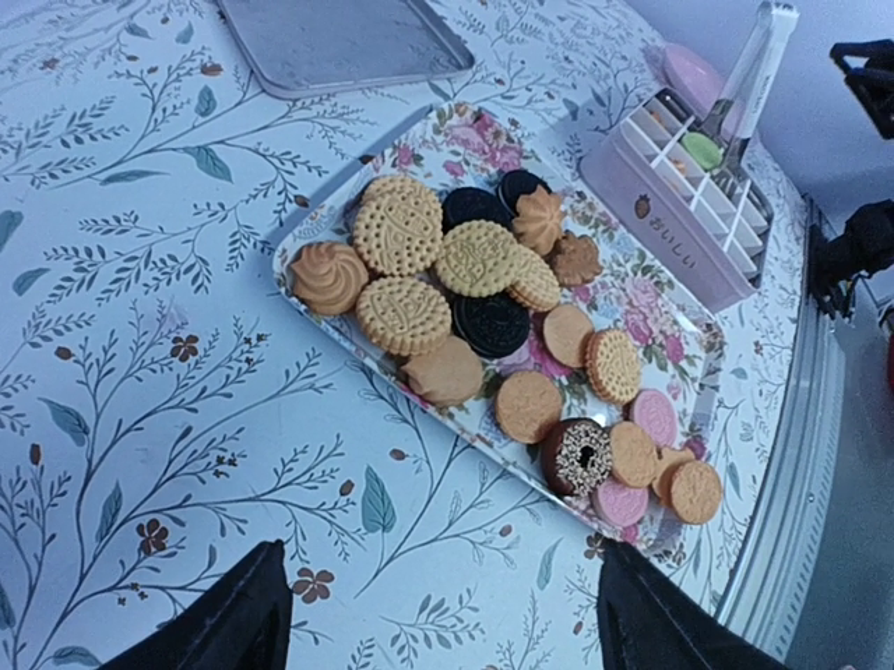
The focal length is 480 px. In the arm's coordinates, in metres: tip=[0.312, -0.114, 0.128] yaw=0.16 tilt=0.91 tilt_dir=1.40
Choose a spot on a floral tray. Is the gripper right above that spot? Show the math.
Floral tray: pixel (457, 147)
Going straight down, the gripper lands at: (336, 540)
Error right in the picture ≈ 0.065 m
Error up in the picture ≈ 0.256 m
Picture right, in the arm's axes = (cos(yaw), sin(yaw)) = (cos(0.16), sin(0.16)) = (0.987, 0.159)
Picture up, in the arm's axes = (-sin(yaw), cos(yaw)) = (-0.159, 0.987)
Move = error right × picture right + error up × picture up = 0.065 × (0.987, 0.159) + 0.256 × (-0.159, 0.987) = (0.023, 0.263) m
Goal = tip + move = (0.312, -0.114) + (0.023, 0.263) = (0.335, 0.149) m
Distance to move = √(0.023² + 0.263²) = 0.264 m
Lined up (within 0.02 m)? 0.264 ≥ 0.02, so no
